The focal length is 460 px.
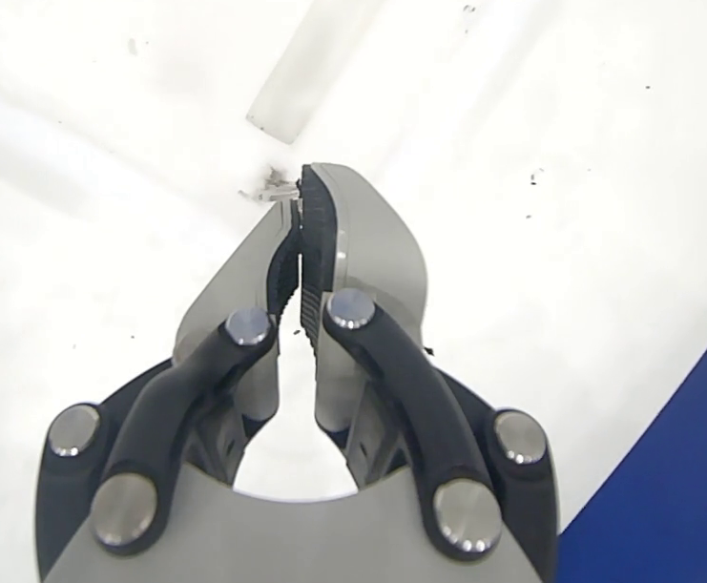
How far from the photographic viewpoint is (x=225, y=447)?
8.4 cm

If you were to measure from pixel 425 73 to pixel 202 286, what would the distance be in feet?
0.470

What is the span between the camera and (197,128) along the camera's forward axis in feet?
0.532

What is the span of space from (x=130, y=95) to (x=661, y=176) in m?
0.270

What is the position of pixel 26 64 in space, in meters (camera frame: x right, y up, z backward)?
(-0.118, 0.079, -0.139)

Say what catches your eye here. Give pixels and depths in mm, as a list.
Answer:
- key (272, 187): 177 mm
- foam tray (3, 27): 132 mm

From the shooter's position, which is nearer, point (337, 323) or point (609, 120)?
point (337, 323)

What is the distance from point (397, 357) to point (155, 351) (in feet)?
0.620

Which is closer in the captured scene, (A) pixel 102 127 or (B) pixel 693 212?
(A) pixel 102 127

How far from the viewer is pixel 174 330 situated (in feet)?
0.759

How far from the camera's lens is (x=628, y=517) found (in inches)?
13.12

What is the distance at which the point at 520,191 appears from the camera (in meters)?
0.236

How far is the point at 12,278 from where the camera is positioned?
0.204 meters

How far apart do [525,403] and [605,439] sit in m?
0.072

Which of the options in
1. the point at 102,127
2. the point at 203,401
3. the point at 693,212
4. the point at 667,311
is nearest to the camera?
the point at 203,401

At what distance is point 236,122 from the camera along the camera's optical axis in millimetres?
165

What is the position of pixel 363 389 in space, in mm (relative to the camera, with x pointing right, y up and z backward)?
(1, -16, -83)

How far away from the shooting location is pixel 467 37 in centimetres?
16.5
